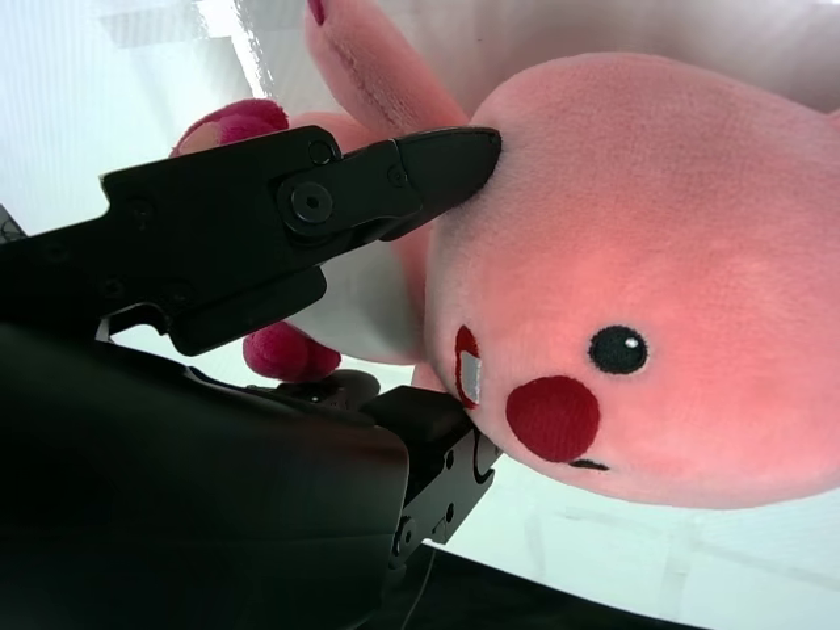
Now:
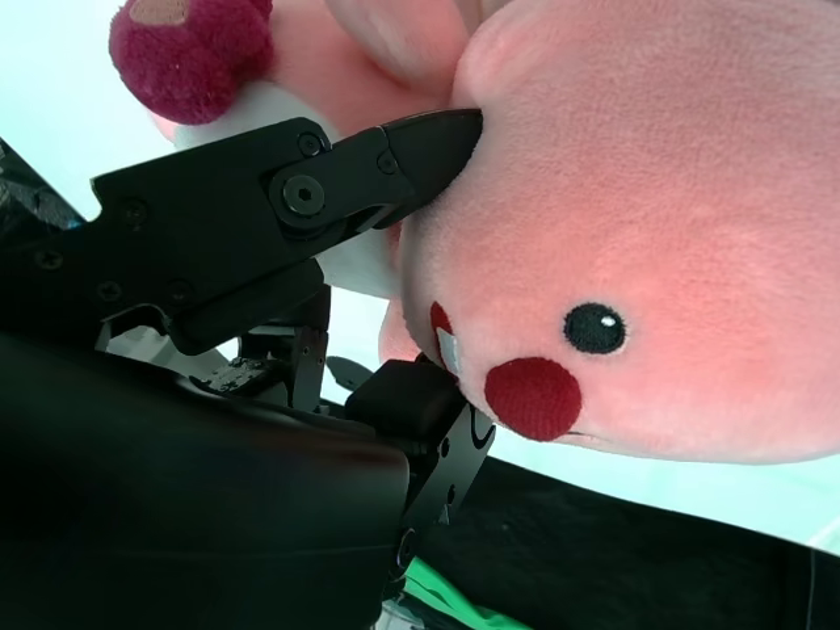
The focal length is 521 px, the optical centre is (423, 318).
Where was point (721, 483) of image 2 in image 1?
[737, 598]
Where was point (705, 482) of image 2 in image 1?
[720, 598]
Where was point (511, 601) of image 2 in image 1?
out of view
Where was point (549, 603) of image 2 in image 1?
out of view
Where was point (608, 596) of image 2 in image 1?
out of view
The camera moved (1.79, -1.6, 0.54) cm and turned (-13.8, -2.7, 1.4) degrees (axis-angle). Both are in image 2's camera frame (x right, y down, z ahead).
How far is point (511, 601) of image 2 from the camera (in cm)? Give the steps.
Match in image 1: out of view, so can't triangulate
Depth by eye ≈ 75.8 cm
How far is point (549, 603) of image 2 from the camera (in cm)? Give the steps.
Match in image 1: out of view, so can't triangulate
Depth by eye ≈ 75.6 cm
